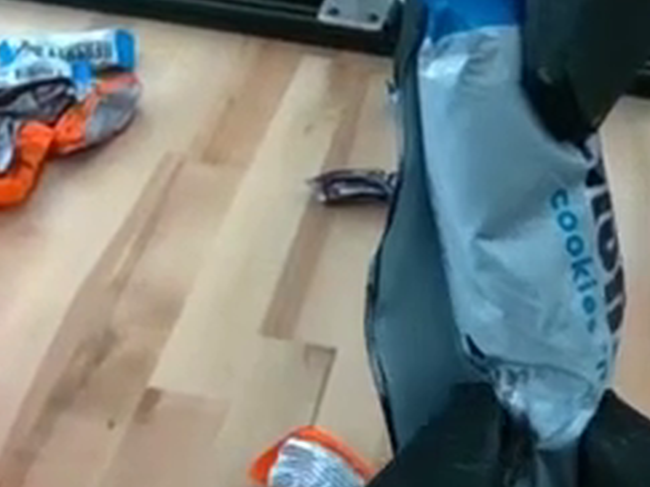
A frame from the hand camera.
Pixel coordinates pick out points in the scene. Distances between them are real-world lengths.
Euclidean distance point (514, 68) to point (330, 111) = 528 mm
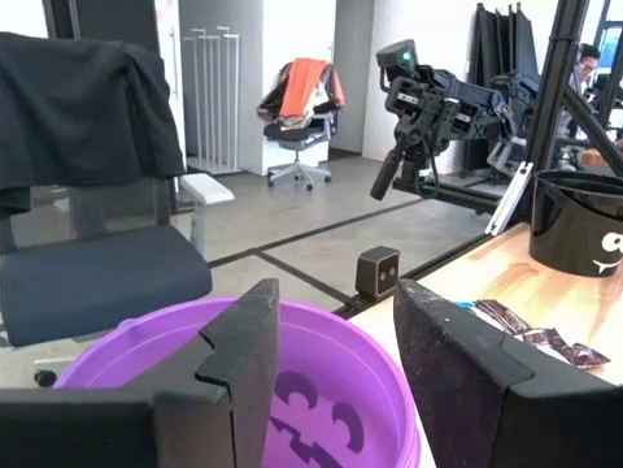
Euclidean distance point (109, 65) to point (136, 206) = 358 mm
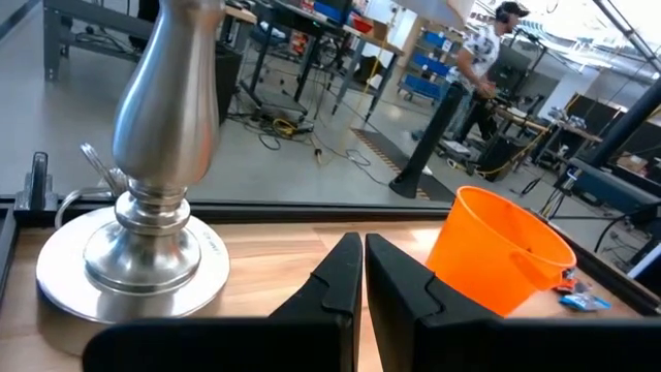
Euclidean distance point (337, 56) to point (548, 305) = 3970 mm
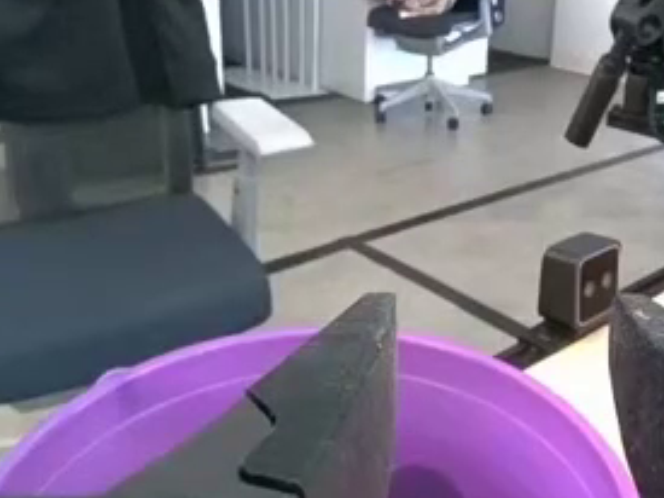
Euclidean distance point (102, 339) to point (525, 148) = 2574 mm
